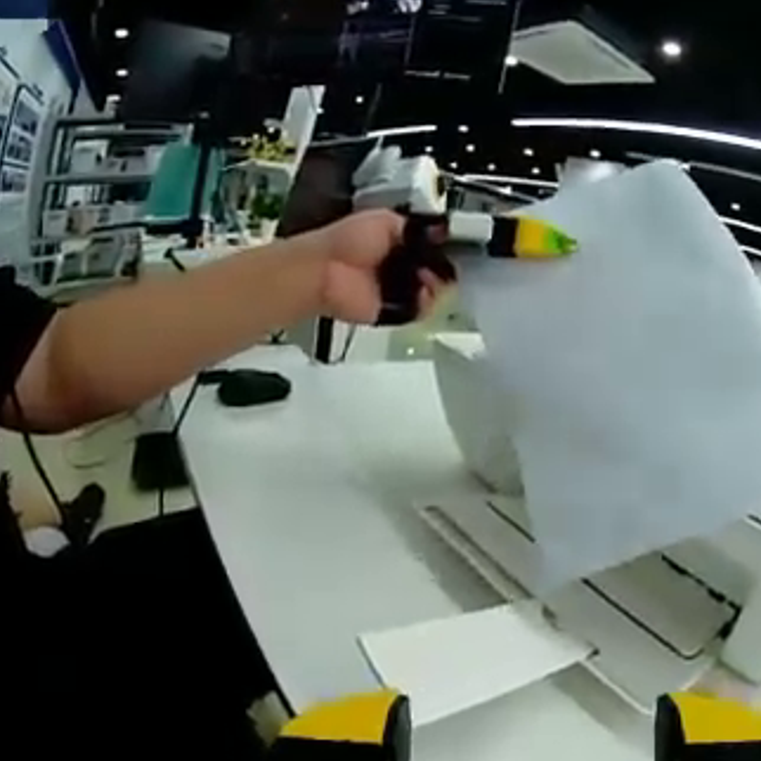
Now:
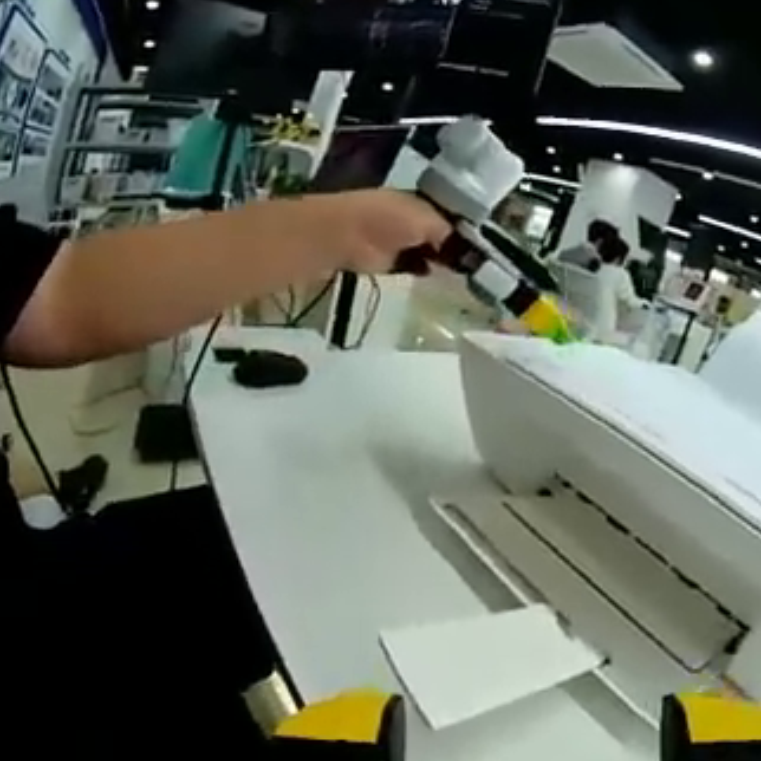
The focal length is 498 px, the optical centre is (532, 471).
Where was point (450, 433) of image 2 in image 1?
[430, 438]
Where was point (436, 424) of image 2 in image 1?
[415, 430]
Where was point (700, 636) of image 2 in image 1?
[693, 623]
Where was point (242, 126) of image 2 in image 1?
[216, 149]
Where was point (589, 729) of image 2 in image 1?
[580, 719]
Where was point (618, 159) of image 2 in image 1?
[595, 156]
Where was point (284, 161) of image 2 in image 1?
[263, 181]
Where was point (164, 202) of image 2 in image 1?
[145, 229]
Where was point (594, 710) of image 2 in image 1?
[584, 700]
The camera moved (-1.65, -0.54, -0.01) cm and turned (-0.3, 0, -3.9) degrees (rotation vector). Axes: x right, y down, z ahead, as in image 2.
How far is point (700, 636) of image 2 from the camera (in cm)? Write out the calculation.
Same point in image 1: (693, 623)
Lens distortion: too large to triangulate
Depth by eye: about 37.2 cm
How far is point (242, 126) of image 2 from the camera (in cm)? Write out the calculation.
Same point in image 1: (216, 149)
Lens distortion: too large to triangulate
Depth by eye: about 107.1 cm
